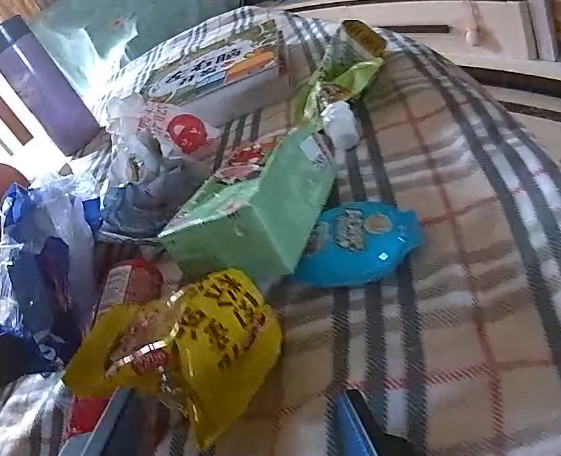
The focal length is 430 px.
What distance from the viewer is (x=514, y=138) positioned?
0.18 metres

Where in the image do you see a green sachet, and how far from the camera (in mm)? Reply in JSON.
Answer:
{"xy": [336, 76], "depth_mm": 266}

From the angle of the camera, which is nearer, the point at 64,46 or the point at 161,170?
the point at 161,170

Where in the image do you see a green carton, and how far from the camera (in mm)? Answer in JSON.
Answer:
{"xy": [254, 220], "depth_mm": 145}

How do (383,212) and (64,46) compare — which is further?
(64,46)

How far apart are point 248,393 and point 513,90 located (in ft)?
3.99

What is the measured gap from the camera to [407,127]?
22.6cm

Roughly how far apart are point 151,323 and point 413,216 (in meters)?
0.11

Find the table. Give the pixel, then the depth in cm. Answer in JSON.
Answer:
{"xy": [468, 434], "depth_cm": 10.6}

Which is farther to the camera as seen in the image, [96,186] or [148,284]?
[96,186]

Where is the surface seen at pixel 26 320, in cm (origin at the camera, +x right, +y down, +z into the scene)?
(-11.0, 3.8, 15.9)

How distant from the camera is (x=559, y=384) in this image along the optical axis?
0.338 feet

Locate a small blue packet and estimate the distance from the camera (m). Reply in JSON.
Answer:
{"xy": [355, 242], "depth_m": 0.166}

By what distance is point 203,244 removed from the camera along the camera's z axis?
0.15 meters

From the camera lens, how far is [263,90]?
0.33m

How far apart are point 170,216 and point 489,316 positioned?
0.17 m

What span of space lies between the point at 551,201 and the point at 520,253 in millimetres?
27

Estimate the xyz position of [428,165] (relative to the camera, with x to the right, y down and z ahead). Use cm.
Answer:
(7.2, -3.2, 19.9)

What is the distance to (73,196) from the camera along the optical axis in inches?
7.56

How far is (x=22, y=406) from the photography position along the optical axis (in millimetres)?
190

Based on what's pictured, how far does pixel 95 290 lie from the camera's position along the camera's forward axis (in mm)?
186

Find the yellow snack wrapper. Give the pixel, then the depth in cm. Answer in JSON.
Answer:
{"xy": [197, 344], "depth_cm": 12.7}
